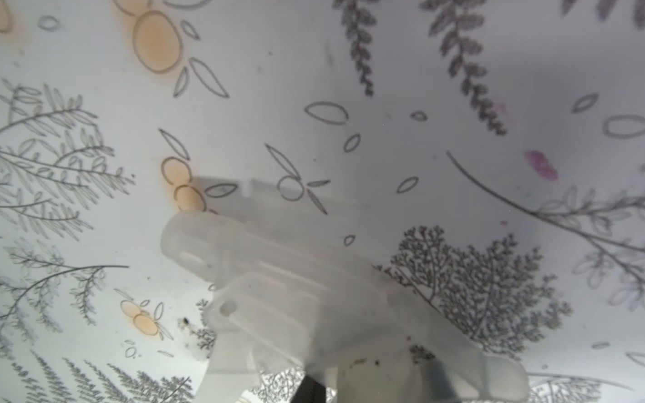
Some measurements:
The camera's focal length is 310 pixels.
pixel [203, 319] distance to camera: 4.4 in
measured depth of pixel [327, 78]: 2.5 in
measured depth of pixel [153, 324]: 4.9 in
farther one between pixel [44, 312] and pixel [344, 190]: Pixel [44, 312]
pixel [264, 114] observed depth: 2.9 in
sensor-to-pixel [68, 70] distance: 3.4 in
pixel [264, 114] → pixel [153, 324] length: 3.6 in
